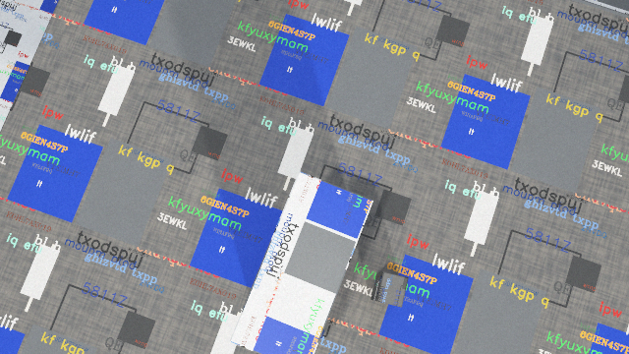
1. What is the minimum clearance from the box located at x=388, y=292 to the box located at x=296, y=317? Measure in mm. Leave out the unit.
30
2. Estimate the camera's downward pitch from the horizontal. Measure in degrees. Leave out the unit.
80
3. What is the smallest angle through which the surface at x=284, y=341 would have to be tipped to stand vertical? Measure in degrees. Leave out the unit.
90
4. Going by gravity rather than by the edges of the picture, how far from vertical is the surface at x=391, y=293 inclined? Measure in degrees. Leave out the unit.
90
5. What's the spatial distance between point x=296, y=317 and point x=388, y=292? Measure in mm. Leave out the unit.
137
